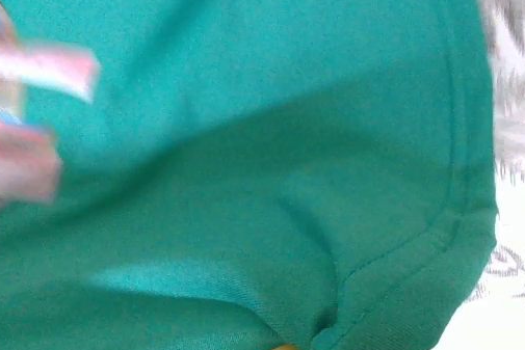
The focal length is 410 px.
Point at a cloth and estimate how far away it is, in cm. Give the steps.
Position in the image: (232, 165)
Edges: (55, 201), (495, 201)
Size in the image = 495 - 55 = 440 px
Real size ≈ 21.5 cm
Distance from the camera = focal length × real size / size in the image = 410 × 21.5 / 440 = 20.0 cm
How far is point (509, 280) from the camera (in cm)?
18.6
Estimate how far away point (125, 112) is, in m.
0.21
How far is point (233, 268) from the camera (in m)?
0.17
